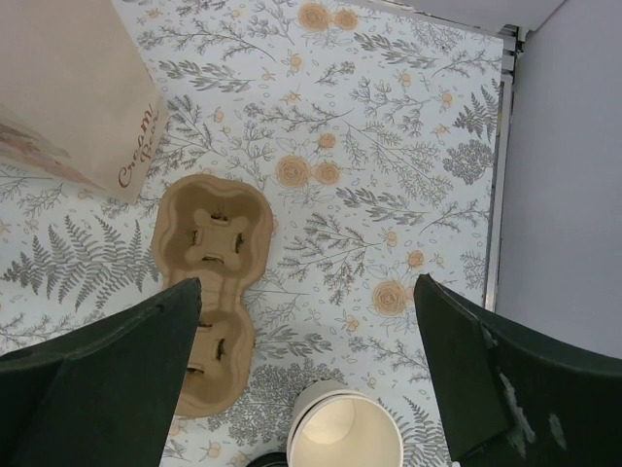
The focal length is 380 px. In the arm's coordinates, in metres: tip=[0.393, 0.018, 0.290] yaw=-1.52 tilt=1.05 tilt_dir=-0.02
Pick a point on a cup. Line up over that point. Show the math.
Cup: at (344, 433)
Where the gripper would land: (281, 298)
Gap right in the picture ≈ 0.062 m
Gap up in the picture ≈ -0.131 m
Picture right, in the arm's axes = (cos(yaw), sin(yaw)) = (cos(-1.52), sin(-1.52)) = (0.051, -0.999)
Picture up, in the arm's axes = (-sin(yaw), cos(yaw)) = (0.999, 0.051)
Move = gap right × picture right + gap up × picture up = 0.062 × (0.051, -0.999) + (-0.131) × (0.999, 0.051) = (-0.128, -0.069) m
Target = tip + move = (0.393, 0.018) + (-0.128, -0.069) = (0.265, -0.051) m
Length of the move = √((-0.128)² + (-0.069)²) = 0.145 m
Lined up before the move (within 0.02 m)? 0.145 ≥ 0.02, so no
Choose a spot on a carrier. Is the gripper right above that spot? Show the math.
Carrier: at (209, 282)
Where the gripper would land: (281, 298)
Gap right in the picture ≈ -0.067 m
Gap up in the picture ≈ 0.012 m
Picture right, in the arm's axes = (cos(yaw), sin(yaw)) = (cos(-1.52), sin(-1.52)) = (0.051, -0.999)
Picture up, in the arm's axes = (-sin(yaw), cos(yaw)) = (0.999, 0.051)
Move = gap right × picture right + gap up × picture up = -0.067 × (0.051, -0.999) + 0.012 × (0.999, 0.051) = (0.009, 0.068) m
Target = tip + move = (0.393, 0.018) + (0.009, 0.068) = (0.402, 0.086) m
Length of the move = √(0.009² + 0.068²) = 0.069 m
Lined up (within 0.02 m)? 0.069 ≥ 0.02, so no
